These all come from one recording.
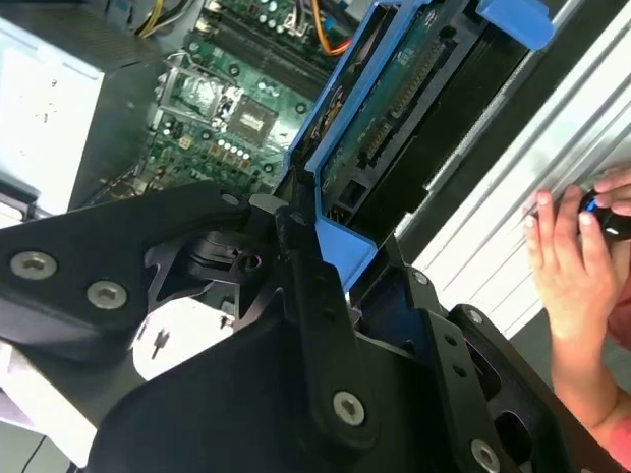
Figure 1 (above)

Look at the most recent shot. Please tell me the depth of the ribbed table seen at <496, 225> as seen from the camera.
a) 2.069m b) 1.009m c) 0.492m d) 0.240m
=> c
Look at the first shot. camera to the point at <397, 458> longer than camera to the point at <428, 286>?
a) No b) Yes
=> a
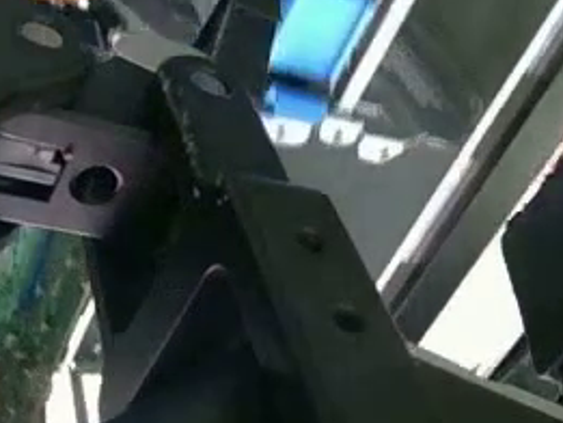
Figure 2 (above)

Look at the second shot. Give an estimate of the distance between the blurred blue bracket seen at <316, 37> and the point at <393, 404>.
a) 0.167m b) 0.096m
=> a
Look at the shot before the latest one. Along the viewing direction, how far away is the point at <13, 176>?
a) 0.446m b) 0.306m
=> b
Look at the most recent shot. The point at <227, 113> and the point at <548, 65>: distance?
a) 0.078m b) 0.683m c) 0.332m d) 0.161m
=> d
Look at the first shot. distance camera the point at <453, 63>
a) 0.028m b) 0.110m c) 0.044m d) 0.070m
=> b
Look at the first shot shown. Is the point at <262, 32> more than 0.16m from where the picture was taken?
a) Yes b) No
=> a
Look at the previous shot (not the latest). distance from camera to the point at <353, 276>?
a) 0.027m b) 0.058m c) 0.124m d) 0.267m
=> c
